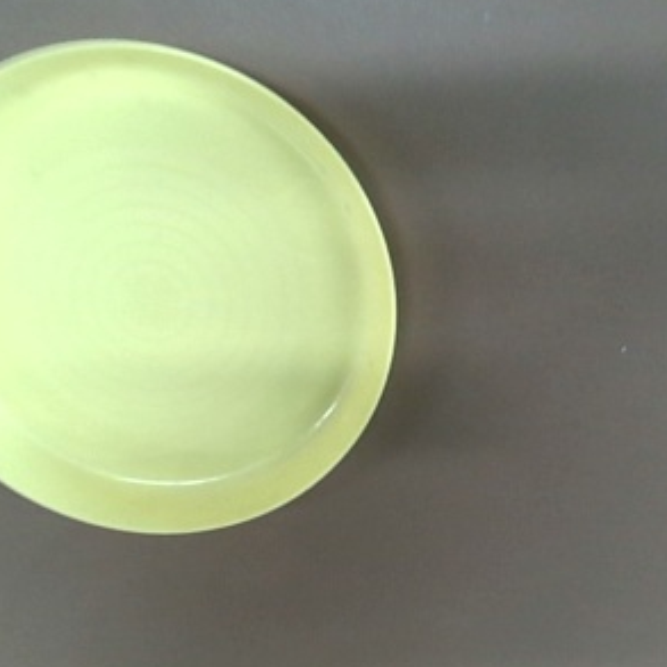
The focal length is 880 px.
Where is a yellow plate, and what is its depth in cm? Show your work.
Position in the image: (140, 283)
Edges: (137, 44), (137, 529)
Span in the image = 529 − 44 = 485 px
Actual span ≈ 18.5 cm
Distance = focal length × actual span / span in the image = 880 × 18.5 / 485 = 33.6 cm
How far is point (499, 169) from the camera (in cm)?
31.5
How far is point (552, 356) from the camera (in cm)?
34.6
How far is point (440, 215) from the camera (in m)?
0.32
